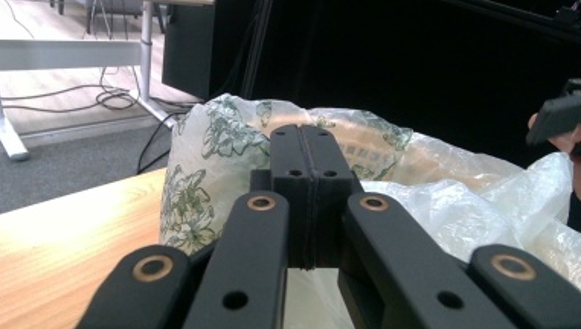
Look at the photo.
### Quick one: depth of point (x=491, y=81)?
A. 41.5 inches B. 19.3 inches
A

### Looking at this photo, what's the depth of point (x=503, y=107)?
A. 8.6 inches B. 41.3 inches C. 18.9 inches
B

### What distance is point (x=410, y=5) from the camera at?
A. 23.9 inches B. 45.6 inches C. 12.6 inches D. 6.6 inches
B

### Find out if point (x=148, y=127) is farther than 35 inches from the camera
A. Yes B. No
A

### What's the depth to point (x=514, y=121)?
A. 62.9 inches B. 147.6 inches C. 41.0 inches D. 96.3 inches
C

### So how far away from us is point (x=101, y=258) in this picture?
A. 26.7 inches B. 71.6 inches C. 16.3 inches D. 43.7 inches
C

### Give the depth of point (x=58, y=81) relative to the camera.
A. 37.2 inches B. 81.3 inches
B

